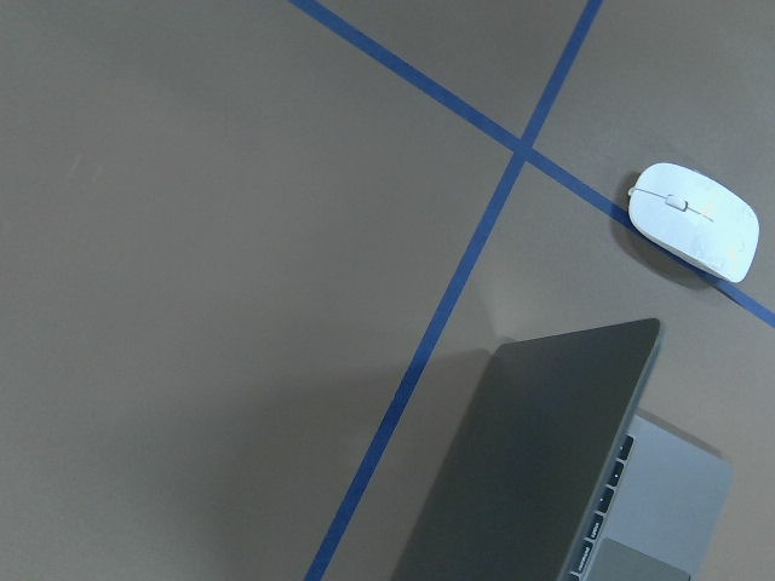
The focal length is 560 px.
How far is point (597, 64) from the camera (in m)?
0.390
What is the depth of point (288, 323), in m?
0.328
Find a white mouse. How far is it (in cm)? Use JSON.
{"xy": [694, 219], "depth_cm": 38.2}
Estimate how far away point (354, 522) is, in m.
0.337
